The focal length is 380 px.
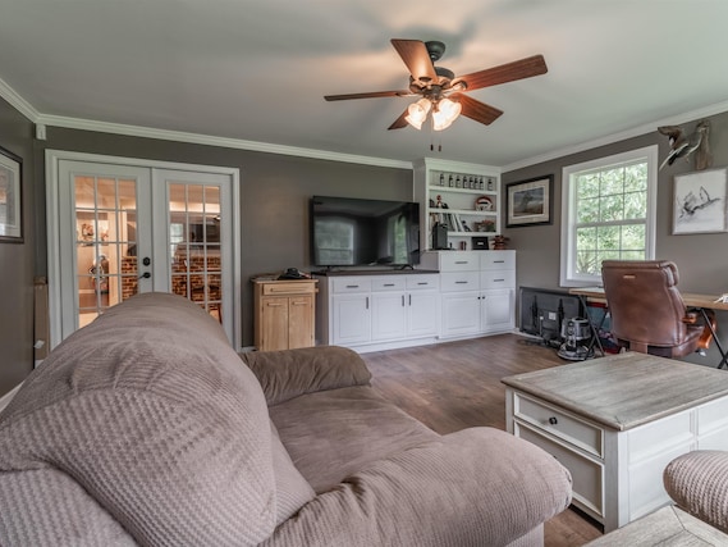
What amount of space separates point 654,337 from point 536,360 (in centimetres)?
131

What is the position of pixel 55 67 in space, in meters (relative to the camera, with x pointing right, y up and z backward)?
(-2.00, 1.34, -2.54)

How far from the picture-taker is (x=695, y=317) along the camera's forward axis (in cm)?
248

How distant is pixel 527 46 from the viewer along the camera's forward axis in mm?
2194

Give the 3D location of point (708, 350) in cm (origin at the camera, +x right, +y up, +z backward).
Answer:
(303, -67, -316)

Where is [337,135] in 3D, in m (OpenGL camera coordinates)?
(-0.26, 1.40, -3.82)

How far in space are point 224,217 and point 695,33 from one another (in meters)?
4.01

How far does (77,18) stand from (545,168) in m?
4.52

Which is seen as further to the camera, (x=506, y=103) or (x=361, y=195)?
(x=361, y=195)

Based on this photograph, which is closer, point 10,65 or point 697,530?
point 697,530

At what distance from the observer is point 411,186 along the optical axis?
497 centimetres

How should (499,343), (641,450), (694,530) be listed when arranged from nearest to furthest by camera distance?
(694,530) → (641,450) → (499,343)

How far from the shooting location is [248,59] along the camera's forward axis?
2396mm

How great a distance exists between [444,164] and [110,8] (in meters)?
3.68

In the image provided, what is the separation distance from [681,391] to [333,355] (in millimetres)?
1521

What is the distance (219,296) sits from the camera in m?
4.09

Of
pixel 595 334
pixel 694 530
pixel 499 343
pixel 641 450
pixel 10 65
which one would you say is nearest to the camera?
pixel 694 530

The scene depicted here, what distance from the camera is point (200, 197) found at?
4.00 meters

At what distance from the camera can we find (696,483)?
1009mm

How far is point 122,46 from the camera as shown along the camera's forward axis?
2.28 m

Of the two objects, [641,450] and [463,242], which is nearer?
[641,450]

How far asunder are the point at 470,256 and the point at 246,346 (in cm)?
286

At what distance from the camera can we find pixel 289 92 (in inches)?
113
